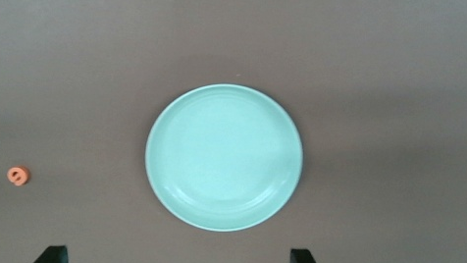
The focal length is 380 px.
Operator: Am I right that the blue plate is wider than 100 mm?
Robot: yes
